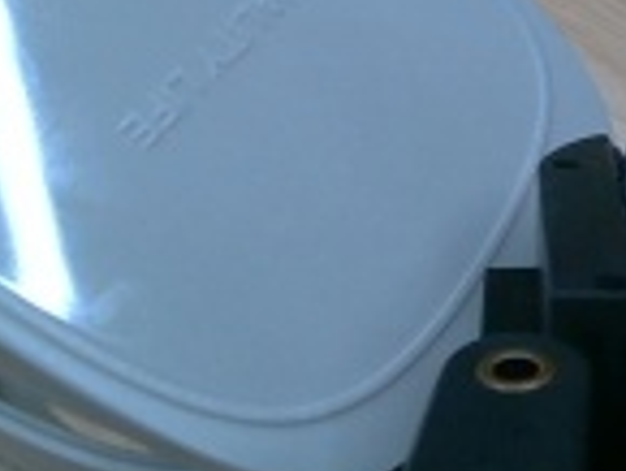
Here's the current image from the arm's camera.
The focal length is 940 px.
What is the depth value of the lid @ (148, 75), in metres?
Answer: The distance from the camera to the lid @ (148, 75) is 0.121 m.
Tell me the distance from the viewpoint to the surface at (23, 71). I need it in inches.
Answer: In this image, the depth of the surface at (23, 71) is roughly 4.7 in.
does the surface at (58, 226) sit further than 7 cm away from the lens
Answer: Yes
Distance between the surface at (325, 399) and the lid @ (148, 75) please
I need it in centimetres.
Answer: As the crow flies, the surface at (325, 399) to the lid @ (148, 75) is 5.0 cm.
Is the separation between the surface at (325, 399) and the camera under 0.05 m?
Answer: No
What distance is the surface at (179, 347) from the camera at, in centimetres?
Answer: From the lens, the surface at (179, 347) is about 11.2 cm away.
